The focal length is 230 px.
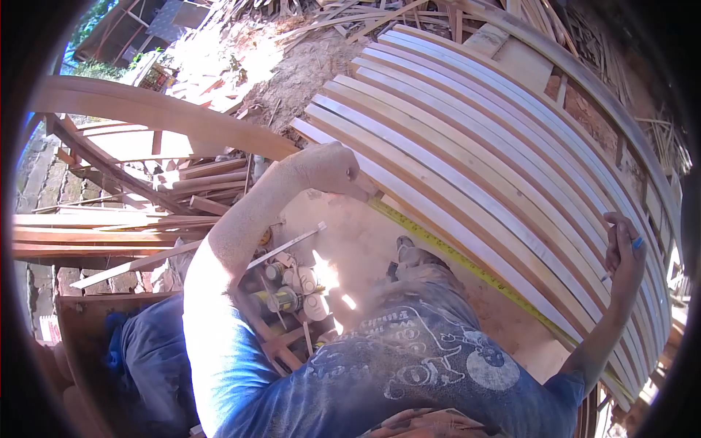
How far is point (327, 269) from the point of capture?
1.464 metres

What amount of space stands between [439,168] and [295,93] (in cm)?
164.2

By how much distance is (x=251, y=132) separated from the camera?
54.73 inches

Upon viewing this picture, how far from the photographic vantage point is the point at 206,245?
249 millimetres

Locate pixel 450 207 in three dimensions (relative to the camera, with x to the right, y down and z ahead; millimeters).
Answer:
(202, -40, 458)

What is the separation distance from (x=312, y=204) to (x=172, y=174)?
1.183 m

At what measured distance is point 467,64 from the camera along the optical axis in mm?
493

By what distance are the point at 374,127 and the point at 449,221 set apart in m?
0.289

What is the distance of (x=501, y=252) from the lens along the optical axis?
1.346ft

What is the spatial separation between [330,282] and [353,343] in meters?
1.217

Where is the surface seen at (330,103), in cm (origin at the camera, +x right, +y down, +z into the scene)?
(-7.4, -34.4, 56.2)

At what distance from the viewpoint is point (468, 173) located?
0.455 meters

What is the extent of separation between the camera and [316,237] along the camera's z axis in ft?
5.053

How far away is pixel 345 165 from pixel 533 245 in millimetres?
448

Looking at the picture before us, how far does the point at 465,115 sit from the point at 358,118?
0.913ft

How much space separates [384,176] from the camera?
510mm

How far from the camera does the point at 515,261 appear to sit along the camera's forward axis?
1.296 feet

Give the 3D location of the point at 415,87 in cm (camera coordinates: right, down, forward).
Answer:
(15.9, -37.5, 51.2)
